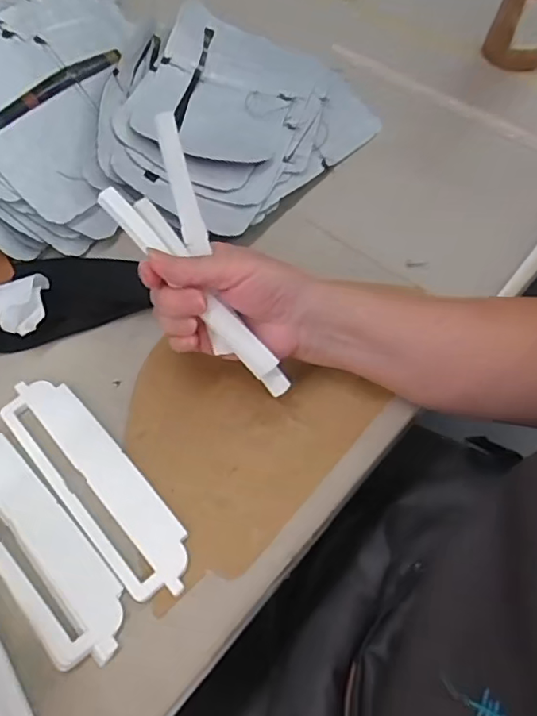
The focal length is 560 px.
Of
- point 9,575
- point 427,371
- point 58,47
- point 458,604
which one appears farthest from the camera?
point 58,47

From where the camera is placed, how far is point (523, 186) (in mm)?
537

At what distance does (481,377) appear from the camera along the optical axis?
1.250ft

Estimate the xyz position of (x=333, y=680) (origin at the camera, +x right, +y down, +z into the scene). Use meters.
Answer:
(0.051, 0.264, 0.455)

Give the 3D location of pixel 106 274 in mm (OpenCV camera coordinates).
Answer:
(-136, -69, 458)

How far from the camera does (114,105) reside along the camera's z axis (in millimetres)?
476

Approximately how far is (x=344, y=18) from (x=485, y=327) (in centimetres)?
47.7

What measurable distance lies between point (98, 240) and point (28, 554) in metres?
0.26

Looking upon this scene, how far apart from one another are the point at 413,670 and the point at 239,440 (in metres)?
0.18

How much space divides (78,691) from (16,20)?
0.50 m

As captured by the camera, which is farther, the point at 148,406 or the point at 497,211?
the point at 497,211

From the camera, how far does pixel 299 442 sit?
401mm

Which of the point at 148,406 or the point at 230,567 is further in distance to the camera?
the point at 148,406

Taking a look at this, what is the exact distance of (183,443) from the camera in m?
0.40

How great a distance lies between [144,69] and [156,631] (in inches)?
18.68

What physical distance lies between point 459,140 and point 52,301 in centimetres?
40.4

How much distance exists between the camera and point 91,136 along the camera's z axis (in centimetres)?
46.3

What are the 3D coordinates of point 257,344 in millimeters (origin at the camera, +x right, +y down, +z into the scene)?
(-8, -8, 366)

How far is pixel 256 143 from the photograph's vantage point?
49.1 centimetres

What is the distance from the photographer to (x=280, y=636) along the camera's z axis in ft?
1.71

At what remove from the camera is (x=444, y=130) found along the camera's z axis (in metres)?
0.56

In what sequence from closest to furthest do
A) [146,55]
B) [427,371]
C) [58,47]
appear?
[427,371] → [58,47] → [146,55]

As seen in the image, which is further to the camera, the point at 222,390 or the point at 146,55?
the point at 146,55
